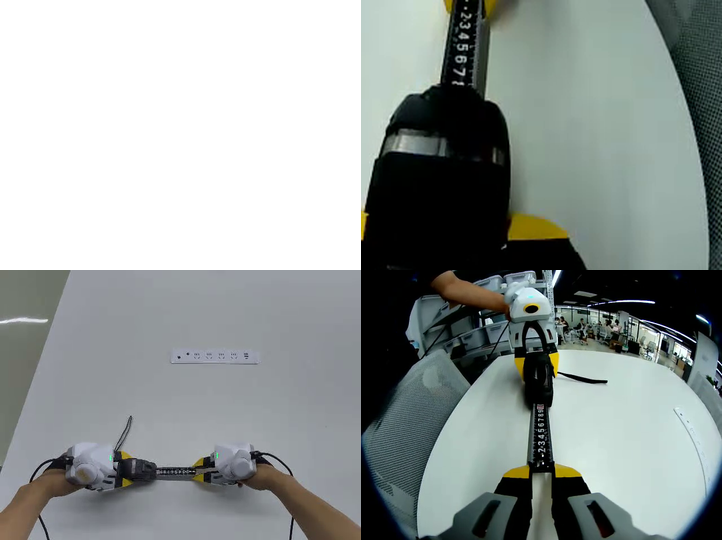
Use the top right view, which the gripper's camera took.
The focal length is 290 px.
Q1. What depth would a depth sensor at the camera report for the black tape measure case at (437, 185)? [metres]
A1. Estimated at 0.080 m.

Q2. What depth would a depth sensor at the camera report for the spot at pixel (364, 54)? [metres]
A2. Estimated at 0.181 m.

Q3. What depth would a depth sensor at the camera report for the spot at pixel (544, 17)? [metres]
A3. Estimated at 0.251 m.

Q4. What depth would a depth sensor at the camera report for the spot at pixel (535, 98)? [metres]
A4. Estimated at 0.208 m.

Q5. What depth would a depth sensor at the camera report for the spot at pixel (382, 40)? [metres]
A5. Estimated at 0.191 m.

